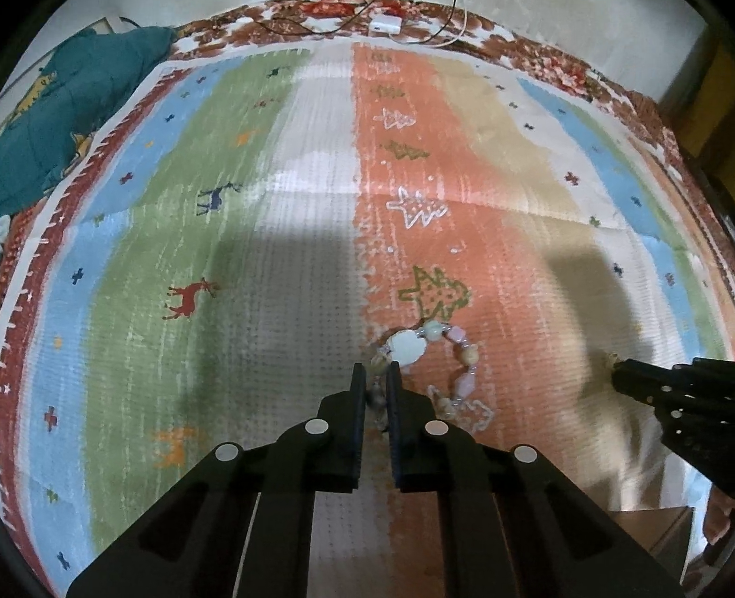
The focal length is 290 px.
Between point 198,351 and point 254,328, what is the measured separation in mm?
34

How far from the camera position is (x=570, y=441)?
0.409 feet

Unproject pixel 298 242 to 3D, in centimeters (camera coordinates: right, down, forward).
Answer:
(-4.1, -3.4, 16.7)

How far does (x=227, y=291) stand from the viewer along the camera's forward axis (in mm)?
147

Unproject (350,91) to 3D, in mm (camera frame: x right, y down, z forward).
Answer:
(-21, -235, 266)

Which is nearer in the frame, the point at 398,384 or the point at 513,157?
the point at 398,384

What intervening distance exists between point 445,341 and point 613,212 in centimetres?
27.5

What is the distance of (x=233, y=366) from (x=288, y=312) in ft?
0.131

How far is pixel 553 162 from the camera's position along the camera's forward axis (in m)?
0.250

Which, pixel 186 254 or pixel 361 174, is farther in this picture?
pixel 361 174

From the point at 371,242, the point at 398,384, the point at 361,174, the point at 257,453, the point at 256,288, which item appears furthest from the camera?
the point at 361,174

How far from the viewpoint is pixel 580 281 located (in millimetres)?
178

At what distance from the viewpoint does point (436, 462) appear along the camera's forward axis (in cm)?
6.8

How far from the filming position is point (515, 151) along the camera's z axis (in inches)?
9.70

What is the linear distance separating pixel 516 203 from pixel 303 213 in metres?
0.167

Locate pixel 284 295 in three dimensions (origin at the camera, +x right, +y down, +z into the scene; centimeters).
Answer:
(-4.5, -0.2, 15.1)

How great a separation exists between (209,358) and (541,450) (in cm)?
18.6

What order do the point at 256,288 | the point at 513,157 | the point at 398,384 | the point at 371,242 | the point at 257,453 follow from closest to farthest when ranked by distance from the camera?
the point at 257,453
the point at 398,384
the point at 256,288
the point at 371,242
the point at 513,157

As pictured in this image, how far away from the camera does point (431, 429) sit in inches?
3.04

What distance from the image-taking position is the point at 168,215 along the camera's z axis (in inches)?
6.67

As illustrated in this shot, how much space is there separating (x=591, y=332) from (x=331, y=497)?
194mm

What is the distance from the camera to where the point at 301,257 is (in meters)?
0.163

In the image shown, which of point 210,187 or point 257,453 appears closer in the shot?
point 257,453
